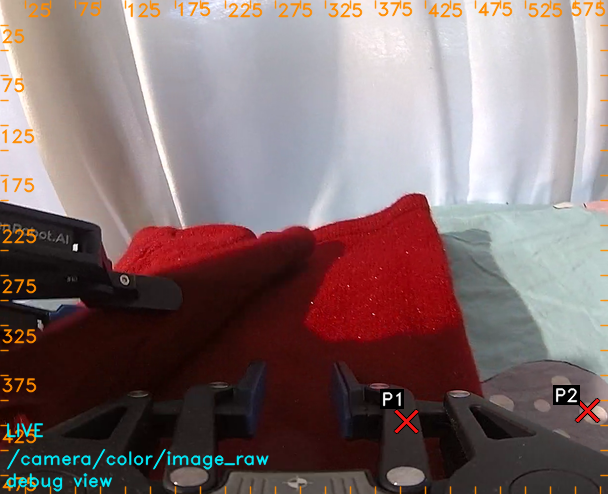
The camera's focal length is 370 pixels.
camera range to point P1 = 73 mm.
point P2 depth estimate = 147 mm.
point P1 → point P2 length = 164 mm.
